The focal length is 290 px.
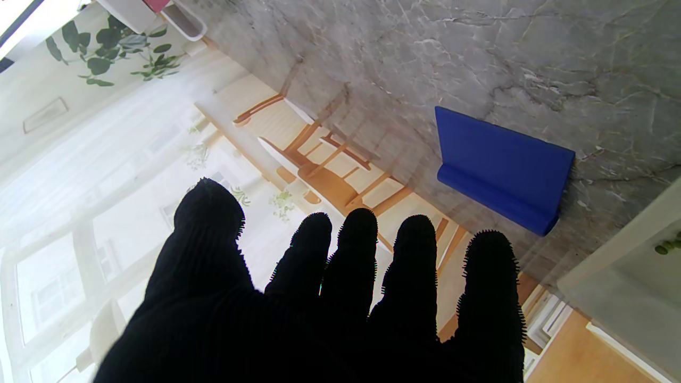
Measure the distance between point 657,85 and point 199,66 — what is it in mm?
951

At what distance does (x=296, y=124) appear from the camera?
70.0cm

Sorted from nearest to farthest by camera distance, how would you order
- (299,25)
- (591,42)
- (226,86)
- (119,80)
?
(591,42), (299,25), (226,86), (119,80)

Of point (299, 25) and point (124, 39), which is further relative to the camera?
point (124, 39)

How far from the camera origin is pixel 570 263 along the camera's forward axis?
12.19 inches

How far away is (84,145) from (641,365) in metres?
1.196

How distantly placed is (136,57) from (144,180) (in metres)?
0.461

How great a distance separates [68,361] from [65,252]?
0.781ft

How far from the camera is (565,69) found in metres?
0.146

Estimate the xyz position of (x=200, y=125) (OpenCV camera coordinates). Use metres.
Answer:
(-0.338, -0.180, 0.743)

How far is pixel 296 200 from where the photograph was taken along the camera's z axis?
58.2 centimetres

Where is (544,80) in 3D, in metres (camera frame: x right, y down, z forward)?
(0.118, -0.064, 0.161)

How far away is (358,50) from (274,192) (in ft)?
1.237

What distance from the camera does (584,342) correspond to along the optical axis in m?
0.387

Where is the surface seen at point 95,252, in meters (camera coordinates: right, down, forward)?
(-0.498, 0.119, 0.604)

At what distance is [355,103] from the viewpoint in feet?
1.325

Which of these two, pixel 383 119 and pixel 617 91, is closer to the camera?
pixel 617 91

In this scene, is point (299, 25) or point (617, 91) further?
point (299, 25)

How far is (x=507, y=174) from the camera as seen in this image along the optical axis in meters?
0.249

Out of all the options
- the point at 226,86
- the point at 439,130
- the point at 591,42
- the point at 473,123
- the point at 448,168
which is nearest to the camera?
the point at 591,42

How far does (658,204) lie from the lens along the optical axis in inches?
4.43

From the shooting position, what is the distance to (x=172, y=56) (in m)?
0.889

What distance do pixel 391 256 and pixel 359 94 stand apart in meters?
0.267
